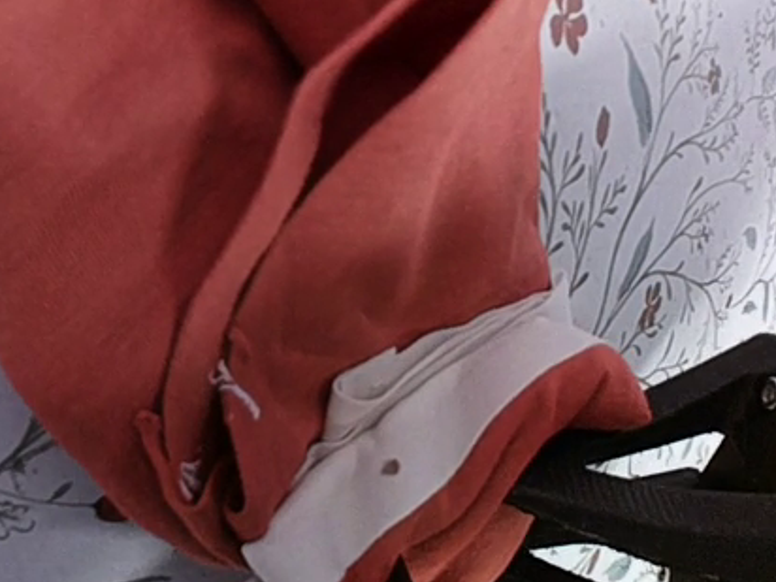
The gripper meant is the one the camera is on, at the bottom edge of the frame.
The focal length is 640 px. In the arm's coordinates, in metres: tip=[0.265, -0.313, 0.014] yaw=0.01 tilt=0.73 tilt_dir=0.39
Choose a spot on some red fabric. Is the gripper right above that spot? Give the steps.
Red fabric: pixel (191, 70)
Where the gripper would land: (293, 543)
Gap right in the image ≈ -0.019 m
Gap up in the image ≈ 0.076 m
Image right, in the arm's axes = (cos(yaw), sin(yaw)) = (cos(0.01), sin(0.01)) = (1.000, 0.010)
Image up, in the arm's axes = (-sin(yaw), cos(yaw)) = (-0.010, 1.000)
Move = gap right × image right + gap up × image up = -0.019 × (1.000, 0.010) + 0.076 × (-0.010, 1.000) = (-0.020, 0.076) m
Goal = tip + move = (0.265, -0.313) + (-0.020, 0.076) = (0.245, -0.237) m
Distance to move = √((-0.020)² + 0.076²) = 0.079 m
Lined up (within 0.02 m)? 0.079 ≥ 0.02, so no
